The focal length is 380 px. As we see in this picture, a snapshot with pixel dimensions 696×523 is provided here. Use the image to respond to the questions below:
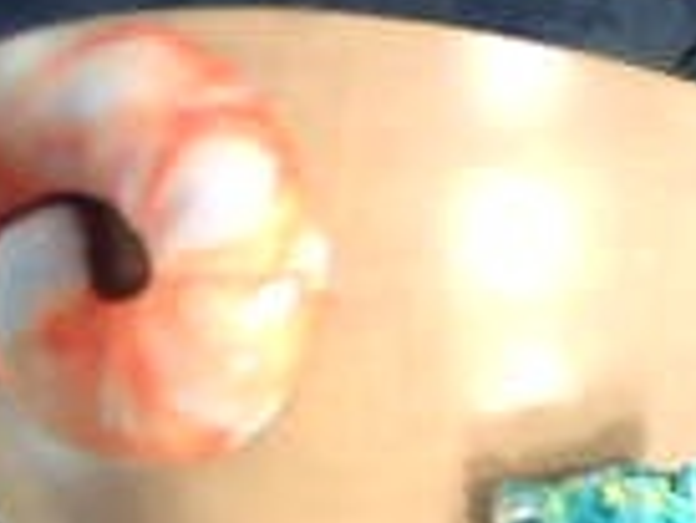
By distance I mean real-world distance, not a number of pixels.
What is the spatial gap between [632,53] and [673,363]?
3.520 ft

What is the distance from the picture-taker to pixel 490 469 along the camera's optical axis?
0.379ft

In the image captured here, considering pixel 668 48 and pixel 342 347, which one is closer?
pixel 342 347

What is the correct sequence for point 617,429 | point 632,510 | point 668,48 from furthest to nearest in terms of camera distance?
1. point 668,48
2. point 617,429
3. point 632,510

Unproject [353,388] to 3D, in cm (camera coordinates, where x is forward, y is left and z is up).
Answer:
(11.3, 0.0, -3.7)

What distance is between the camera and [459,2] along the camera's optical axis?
2.517ft

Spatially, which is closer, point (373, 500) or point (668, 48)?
point (373, 500)

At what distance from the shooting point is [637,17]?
738mm

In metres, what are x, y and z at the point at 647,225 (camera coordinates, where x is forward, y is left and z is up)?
(0.104, -0.102, 0.013)

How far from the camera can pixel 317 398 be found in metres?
0.11

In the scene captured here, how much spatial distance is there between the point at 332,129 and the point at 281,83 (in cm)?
2.0

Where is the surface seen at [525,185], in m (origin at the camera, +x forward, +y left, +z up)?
(0.105, -0.051, 0.024)

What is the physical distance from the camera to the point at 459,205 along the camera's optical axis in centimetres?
10.6

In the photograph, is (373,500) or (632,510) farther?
(373,500)

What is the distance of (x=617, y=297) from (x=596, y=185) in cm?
4.1

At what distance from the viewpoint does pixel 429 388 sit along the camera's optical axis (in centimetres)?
11.2

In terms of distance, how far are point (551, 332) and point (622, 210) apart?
0.162 ft

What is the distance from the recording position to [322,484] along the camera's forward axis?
11.7 cm

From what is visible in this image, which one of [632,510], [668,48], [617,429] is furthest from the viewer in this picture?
[668,48]

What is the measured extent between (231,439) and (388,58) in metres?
0.10

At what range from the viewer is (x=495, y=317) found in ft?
0.36

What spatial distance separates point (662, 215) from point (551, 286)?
0.176ft

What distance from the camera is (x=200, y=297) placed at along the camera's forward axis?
7.7 centimetres
